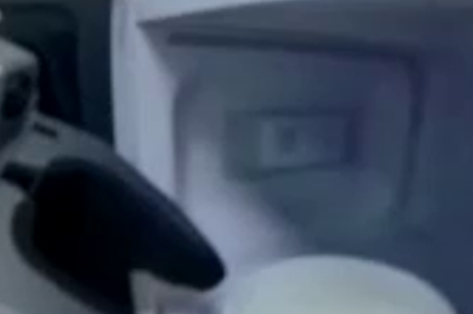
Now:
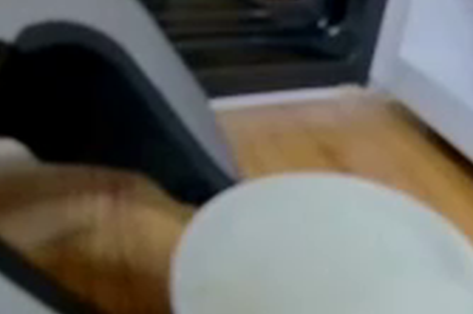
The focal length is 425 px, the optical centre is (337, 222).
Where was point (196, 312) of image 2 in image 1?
moved
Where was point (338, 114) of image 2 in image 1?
out of view
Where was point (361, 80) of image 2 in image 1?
out of view
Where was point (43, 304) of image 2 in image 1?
on the gripper
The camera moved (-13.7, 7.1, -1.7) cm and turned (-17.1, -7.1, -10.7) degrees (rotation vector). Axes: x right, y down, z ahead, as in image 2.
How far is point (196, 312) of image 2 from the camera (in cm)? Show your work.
Same point in image 1: it moved, so can't triangulate
Depth ~ 11.4 cm
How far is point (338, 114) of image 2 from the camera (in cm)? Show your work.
Same point in image 1: out of view, so can't triangulate
Depth ~ 30.5 cm
